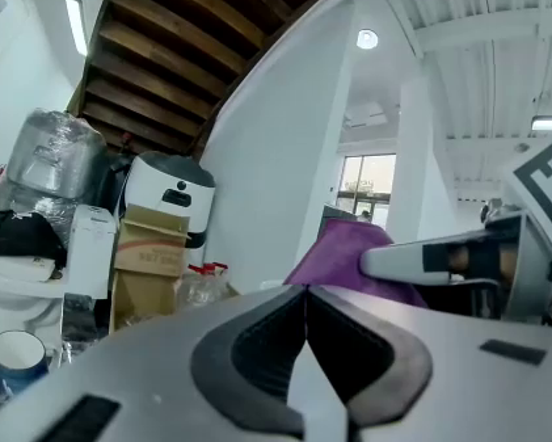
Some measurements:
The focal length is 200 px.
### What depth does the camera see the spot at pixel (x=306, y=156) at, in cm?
Around 81.3 cm.

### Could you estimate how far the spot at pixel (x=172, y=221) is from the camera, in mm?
992 mm from the camera.

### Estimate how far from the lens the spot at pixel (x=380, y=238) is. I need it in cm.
17.1 cm, roughly.

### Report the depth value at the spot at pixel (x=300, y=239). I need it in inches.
Estimated at 29.8 in.

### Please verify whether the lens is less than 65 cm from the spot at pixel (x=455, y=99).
no

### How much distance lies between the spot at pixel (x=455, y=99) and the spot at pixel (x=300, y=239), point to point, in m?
About 2.402 m.

